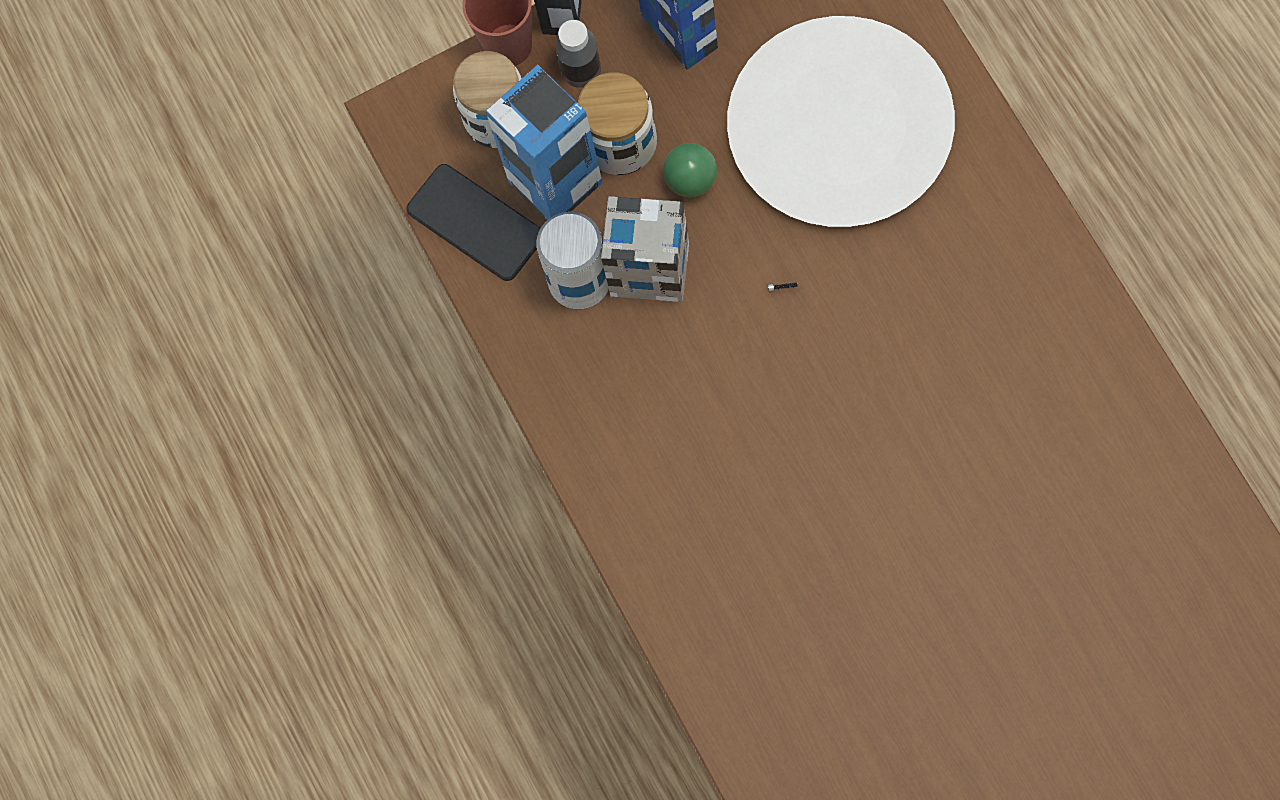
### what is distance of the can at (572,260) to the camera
2.69 metres.

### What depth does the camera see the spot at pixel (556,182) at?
2.74 metres.

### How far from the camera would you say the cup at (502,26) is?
2.90 metres.

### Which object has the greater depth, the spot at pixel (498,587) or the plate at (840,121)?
The spot at pixel (498,587).

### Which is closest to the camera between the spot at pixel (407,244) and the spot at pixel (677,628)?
The spot at pixel (677,628).

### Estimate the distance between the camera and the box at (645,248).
2.69 metres.

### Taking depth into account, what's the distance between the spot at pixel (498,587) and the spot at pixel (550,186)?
0.77 metres.

